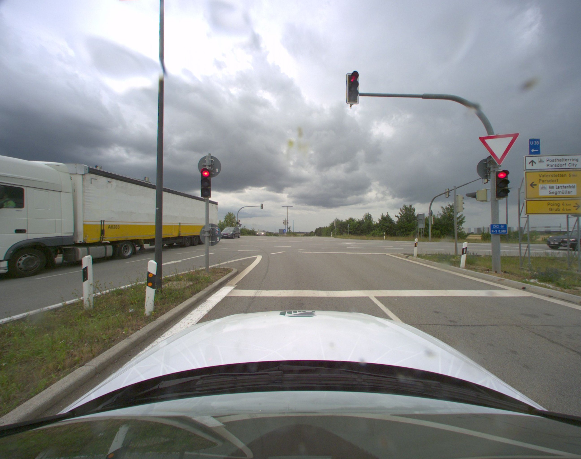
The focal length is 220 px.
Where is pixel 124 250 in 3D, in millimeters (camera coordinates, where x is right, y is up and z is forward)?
(-8593, -1091, 10989)

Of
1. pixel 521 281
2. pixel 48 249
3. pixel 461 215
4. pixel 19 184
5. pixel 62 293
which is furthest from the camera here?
pixel 461 215

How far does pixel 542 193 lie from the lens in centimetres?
845

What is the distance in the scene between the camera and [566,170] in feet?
27.7

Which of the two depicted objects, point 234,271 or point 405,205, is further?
point 405,205

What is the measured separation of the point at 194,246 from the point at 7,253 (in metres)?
10.8

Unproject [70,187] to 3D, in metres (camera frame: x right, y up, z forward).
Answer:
(-8.55, 1.53, 8.31)

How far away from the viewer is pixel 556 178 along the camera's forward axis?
8.41 metres

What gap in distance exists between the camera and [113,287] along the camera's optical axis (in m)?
5.58

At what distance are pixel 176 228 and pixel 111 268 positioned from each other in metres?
6.75

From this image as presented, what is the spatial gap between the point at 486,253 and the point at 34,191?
878 inches

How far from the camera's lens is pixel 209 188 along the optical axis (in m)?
6.91

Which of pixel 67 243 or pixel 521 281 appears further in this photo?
pixel 67 243

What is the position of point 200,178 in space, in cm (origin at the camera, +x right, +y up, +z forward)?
(-292, 153, 676)

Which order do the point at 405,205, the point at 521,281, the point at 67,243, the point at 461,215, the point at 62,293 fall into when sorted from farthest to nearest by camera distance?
1. the point at 405,205
2. the point at 461,215
3. the point at 67,243
4. the point at 521,281
5. the point at 62,293

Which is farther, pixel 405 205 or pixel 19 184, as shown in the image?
pixel 405 205

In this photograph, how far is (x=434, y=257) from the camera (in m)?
11.2

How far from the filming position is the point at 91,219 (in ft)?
30.1

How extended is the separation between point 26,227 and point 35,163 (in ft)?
7.12

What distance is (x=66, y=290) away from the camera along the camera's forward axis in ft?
17.9

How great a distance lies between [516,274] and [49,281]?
46.5 ft

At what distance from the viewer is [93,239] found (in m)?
9.24

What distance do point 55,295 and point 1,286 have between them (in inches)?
99.0
